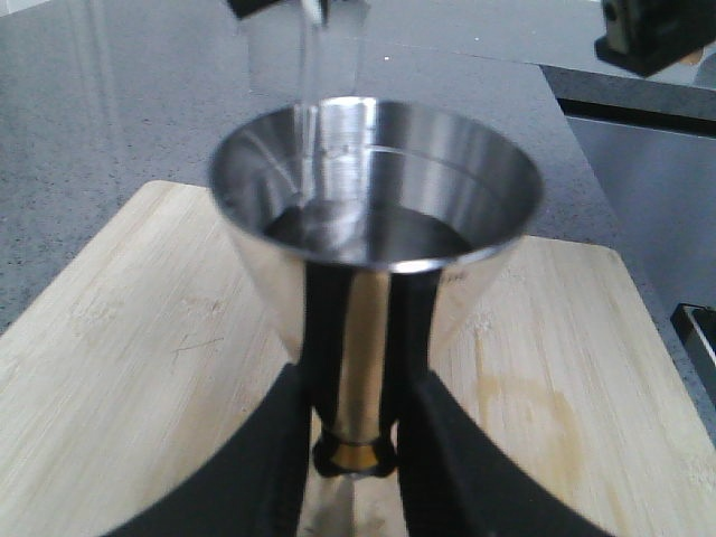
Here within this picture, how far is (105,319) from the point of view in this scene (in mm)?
230

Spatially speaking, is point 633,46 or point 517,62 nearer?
point 633,46

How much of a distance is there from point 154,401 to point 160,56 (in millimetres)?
469

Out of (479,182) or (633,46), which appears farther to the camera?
(633,46)

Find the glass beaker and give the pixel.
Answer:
(304, 50)

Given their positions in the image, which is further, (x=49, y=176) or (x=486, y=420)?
(x=49, y=176)

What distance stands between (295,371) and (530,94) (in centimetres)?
57.3

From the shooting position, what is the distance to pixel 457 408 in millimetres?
95

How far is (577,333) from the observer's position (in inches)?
10.01

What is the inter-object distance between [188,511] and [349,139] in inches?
2.44

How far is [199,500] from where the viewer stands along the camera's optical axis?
0.221ft

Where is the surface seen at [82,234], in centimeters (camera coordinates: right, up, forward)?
(-15.3, 0.6, 30.7)

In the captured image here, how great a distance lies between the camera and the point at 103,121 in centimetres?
43.0

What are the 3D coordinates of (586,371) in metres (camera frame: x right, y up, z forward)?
(0.096, -0.053, 0.234)

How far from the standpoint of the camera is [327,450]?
0.10m

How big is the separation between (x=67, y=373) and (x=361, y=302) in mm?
181

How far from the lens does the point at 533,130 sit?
0.52m

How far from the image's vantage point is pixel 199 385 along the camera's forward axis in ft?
0.68
